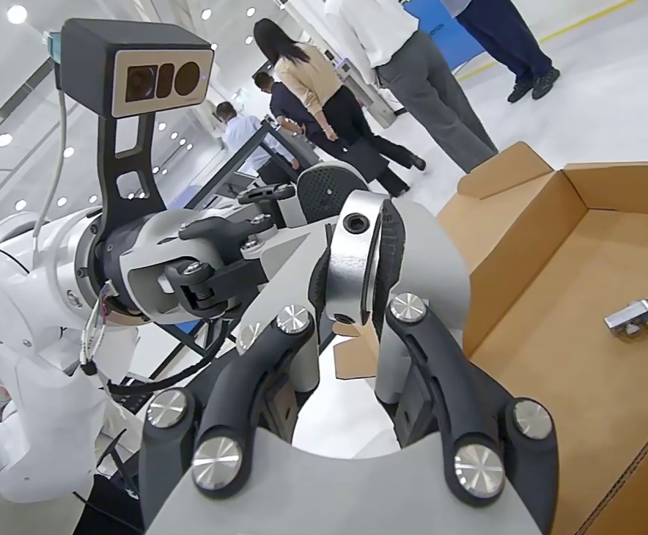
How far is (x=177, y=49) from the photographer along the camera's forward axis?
165mm

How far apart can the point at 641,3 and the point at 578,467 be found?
3.088 meters

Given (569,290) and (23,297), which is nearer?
(23,297)

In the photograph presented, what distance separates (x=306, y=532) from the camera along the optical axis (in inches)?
2.19

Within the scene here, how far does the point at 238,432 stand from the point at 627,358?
33.0cm

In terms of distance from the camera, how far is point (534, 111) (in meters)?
2.111

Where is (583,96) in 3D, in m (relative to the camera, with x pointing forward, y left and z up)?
(1.768, -1.480, 0.968)

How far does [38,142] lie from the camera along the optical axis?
4.520 meters

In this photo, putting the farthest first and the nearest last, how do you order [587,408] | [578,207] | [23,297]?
[578,207], [587,408], [23,297]

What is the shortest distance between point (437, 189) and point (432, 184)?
16.2 centimetres

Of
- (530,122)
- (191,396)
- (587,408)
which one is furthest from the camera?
(530,122)

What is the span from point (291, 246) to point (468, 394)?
9.3 centimetres

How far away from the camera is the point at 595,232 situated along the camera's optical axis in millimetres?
357

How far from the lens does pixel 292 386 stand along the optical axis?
92 mm

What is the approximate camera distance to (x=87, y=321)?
0.226 meters

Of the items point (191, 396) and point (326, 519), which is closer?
point (326, 519)

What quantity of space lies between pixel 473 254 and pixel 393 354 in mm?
364

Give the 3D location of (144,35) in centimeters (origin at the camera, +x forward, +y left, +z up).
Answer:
(15.6, 8.2, 10.4)

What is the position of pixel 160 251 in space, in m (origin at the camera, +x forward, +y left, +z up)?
(0.161, 0.072, 0.006)

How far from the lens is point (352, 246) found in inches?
4.31

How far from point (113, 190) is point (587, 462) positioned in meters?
0.365

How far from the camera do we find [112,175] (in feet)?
0.657

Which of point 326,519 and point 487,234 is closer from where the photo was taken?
point 326,519
